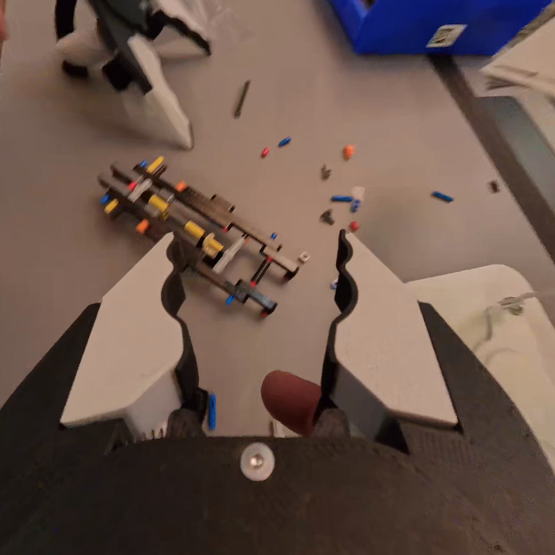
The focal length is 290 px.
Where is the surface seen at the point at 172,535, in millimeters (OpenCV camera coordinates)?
(-15, 36, 43)

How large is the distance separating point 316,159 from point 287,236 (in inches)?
4.35

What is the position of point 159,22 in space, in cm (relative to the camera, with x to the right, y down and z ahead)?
(-13.0, -27.7, 29.1)

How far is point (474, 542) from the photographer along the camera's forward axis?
0.045 metres

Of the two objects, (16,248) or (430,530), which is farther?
(16,248)

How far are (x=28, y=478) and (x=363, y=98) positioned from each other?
467 millimetres

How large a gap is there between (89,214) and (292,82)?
0.992 feet

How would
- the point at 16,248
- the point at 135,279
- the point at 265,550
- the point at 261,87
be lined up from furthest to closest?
the point at 261,87 > the point at 16,248 > the point at 135,279 > the point at 265,550

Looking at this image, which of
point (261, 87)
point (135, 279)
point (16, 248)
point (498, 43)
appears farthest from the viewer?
point (498, 43)

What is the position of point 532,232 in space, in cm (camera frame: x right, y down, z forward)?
(30.6, -5.7, 37.1)

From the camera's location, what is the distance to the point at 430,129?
39.7 cm

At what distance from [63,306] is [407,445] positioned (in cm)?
26.5

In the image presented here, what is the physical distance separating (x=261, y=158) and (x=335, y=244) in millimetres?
129

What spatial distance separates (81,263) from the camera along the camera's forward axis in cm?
24.4

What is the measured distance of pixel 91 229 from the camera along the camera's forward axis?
255 mm

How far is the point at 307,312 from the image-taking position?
27.7 centimetres

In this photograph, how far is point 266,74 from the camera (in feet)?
1.204

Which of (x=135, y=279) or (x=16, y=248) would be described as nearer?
(x=135, y=279)

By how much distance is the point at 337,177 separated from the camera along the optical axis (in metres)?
0.336

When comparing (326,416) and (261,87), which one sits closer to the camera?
(326,416)

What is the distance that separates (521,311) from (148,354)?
0.344 m

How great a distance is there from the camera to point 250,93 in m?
0.350

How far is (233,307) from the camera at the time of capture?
26.3cm
